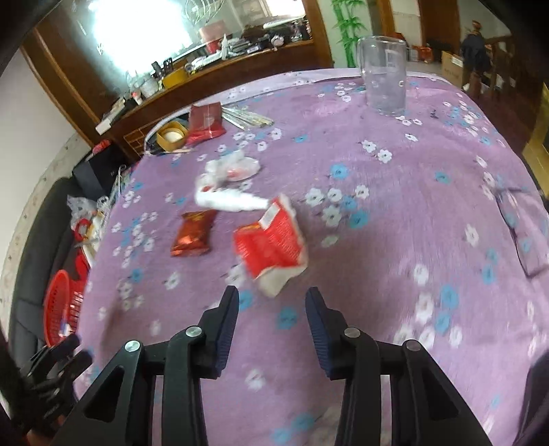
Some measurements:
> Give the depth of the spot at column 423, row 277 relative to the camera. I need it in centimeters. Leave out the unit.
16.6
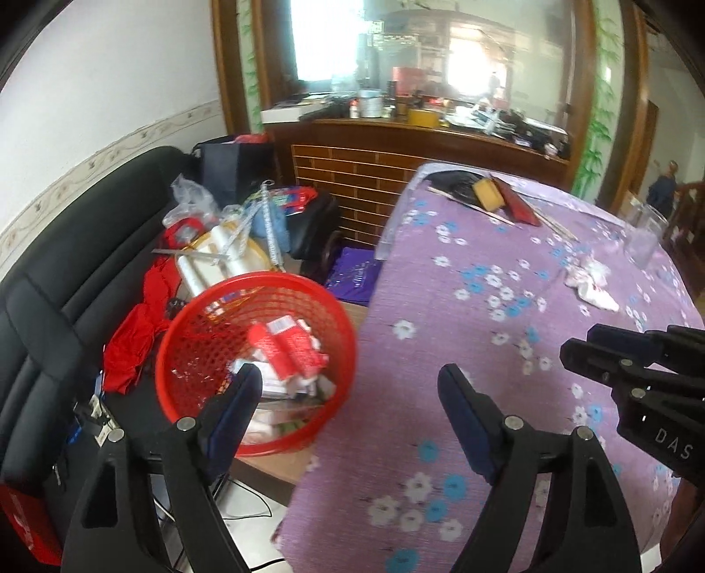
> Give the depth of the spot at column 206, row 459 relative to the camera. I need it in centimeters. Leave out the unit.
6.1
